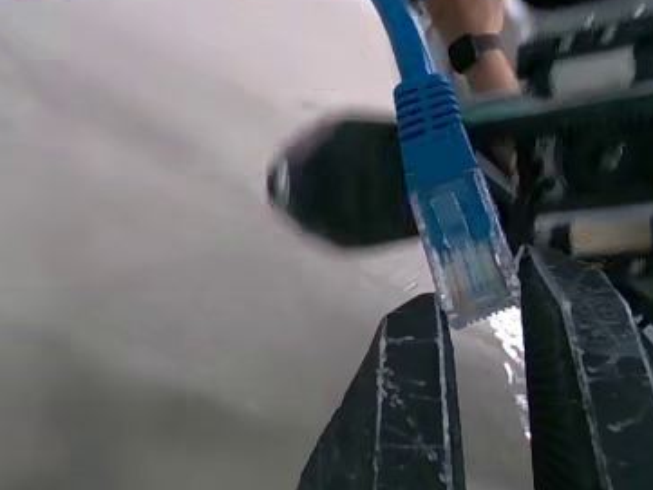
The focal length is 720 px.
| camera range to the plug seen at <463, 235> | 10.1 centimetres |
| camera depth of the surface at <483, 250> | 9.9 centimetres |
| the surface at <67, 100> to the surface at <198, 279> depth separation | 3.0 centimetres |
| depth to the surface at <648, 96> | 15.2 centimetres |
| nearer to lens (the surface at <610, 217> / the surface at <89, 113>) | the surface at <610, 217> |
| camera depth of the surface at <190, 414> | 15.6 centimetres |
